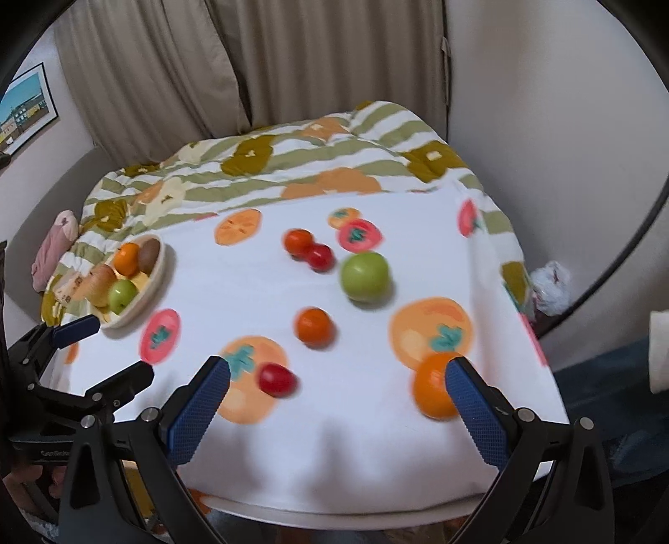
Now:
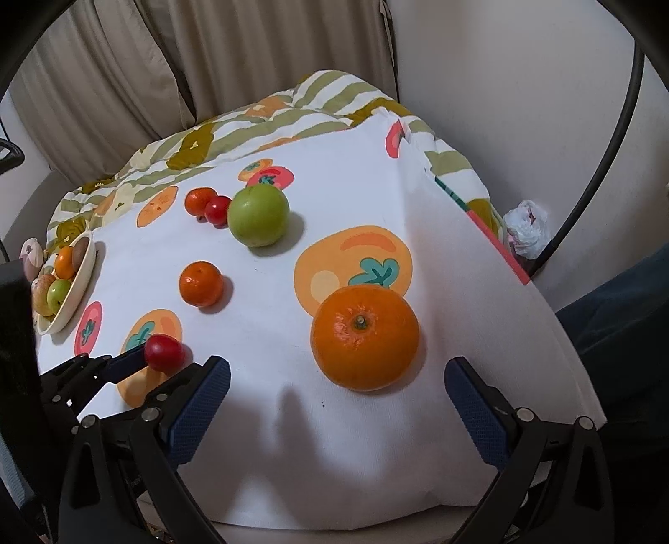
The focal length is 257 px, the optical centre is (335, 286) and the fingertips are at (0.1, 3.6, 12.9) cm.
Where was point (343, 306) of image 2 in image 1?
[439, 366]
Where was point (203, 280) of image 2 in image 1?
[321, 325]
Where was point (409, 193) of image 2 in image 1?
[478, 281]
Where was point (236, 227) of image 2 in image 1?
[347, 284]
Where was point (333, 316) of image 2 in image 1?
[434, 374]
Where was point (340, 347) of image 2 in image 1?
[436, 394]
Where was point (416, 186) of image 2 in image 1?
[487, 283]
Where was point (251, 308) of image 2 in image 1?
[356, 352]
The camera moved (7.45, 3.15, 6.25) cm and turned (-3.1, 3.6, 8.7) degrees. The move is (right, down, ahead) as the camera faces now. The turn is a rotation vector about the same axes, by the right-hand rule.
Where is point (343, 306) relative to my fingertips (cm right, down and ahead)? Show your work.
In image 1: (439, 366)
Lens distortion: too large to triangulate
Estimated depth ≈ 12.7 cm
Right of the camera = (x − centre x) × depth ÷ focal length = (343 − 335) × 12.7 ÷ 257 = 0.4 cm
Down from the camera = (y − centre y) × depth ÷ focal length = (306 − 286) × 12.7 ÷ 257 = 1.0 cm
Offset = (right, down, depth) − fingertips = (0.4, 1.0, 12.7) − (0.1, 3.6, 12.9) = (0.3, -2.6, -0.2) cm
If I closed now, would that point be between the fingertips? no
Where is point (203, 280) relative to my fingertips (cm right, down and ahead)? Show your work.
In image 1: (321, 325)
Lens distortion: too large to triangulate
Estimated depth ≈ 17.4 cm
Right of the camera ≈ -9.8 cm
Down from the camera ≈ -0.5 cm
Offset = (right, down, depth) − fingertips = (-9.8, -0.5, 17.4) − (0.1, 3.6, 12.9) = (-9.9, -4.1, 4.5) cm
If I closed now, would that point be between the fingertips? no
